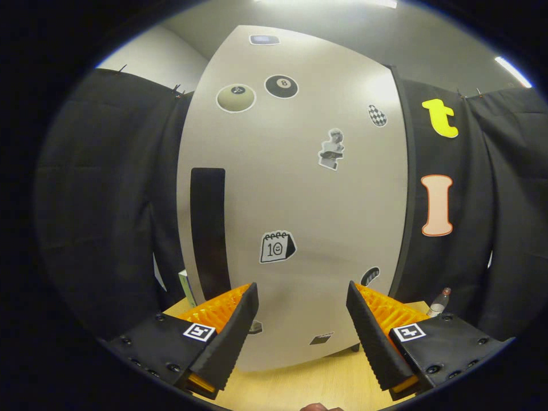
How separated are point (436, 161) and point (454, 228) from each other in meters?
0.37

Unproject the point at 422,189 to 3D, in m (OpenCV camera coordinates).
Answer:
(0.620, -0.082, 0.587)

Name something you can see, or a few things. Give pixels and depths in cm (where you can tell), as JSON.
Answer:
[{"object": "shoe cabinet door", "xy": [302, 189]}, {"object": "small bottle", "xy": [439, 301], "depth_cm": 35.3}, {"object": "light wood table", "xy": [302, 382]}]

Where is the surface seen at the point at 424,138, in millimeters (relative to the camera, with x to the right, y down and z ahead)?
(639, -351, 551)

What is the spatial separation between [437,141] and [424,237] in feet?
1.70

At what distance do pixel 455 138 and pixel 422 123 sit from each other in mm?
193

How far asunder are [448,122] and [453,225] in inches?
22.96

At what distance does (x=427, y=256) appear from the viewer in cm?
59.3

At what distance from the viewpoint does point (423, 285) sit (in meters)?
0.60

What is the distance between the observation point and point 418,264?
614mm

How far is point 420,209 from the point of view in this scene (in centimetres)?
60.0

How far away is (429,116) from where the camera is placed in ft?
1.69

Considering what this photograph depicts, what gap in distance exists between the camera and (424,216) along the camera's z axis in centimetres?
59.3

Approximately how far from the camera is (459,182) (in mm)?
491

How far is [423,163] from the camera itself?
1.870 feet
